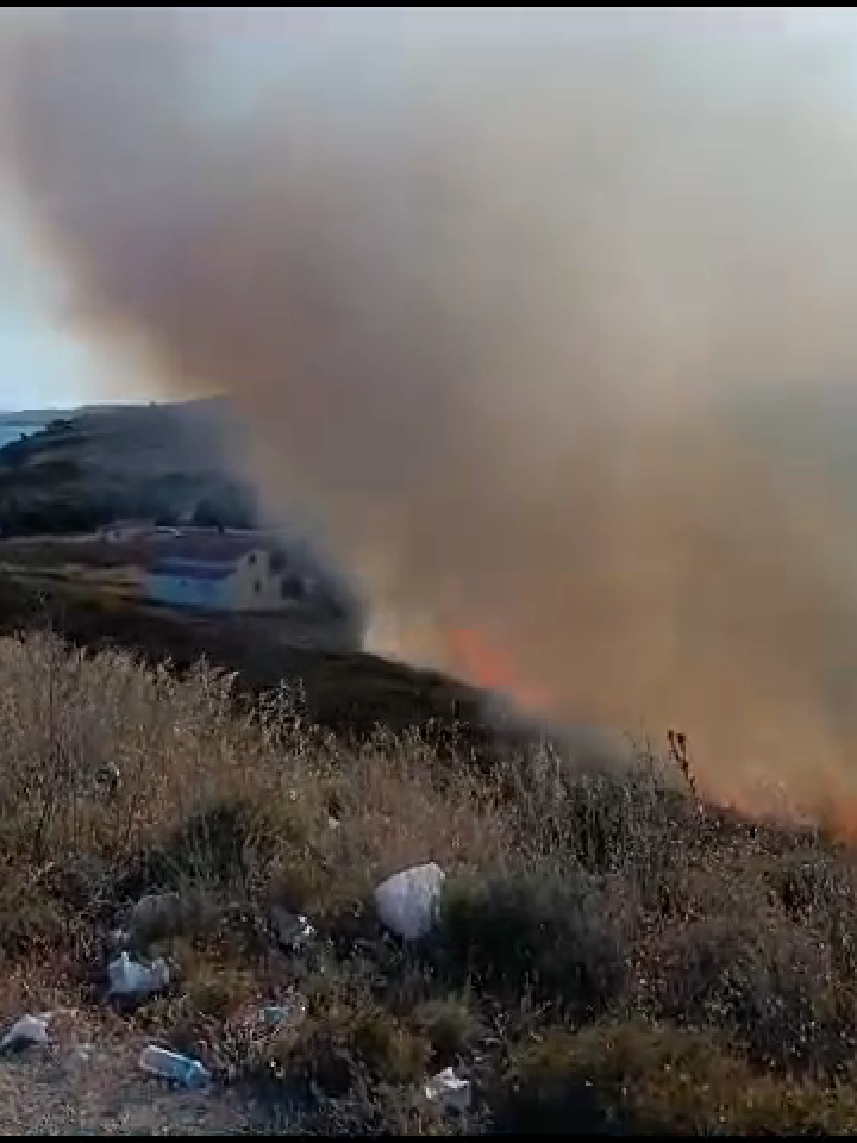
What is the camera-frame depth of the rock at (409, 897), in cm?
542.2
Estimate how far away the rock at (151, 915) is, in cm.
544.5
